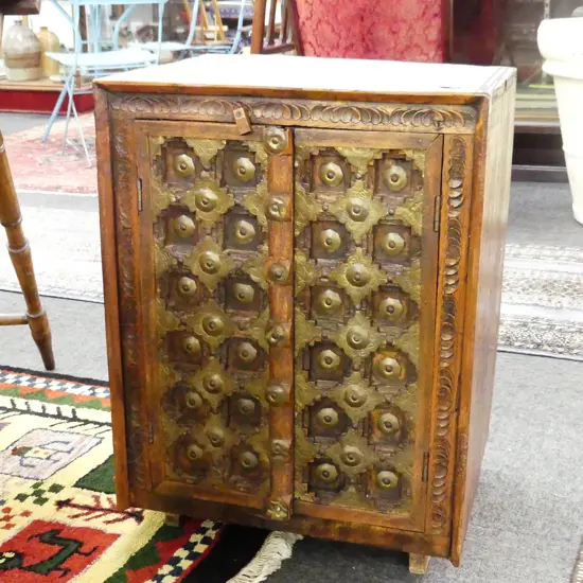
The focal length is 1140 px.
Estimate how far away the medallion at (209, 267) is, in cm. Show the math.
Edges: (197, 244), (227, 275)
True span ≈ 6.1 cm
Span in the image = sqrt((227 - 197)^2 + (275 - 244)^2) = 43 px
Depth = focal length * true span / span in the image = 1140 * 6.1 / 43 = 161.7 cm
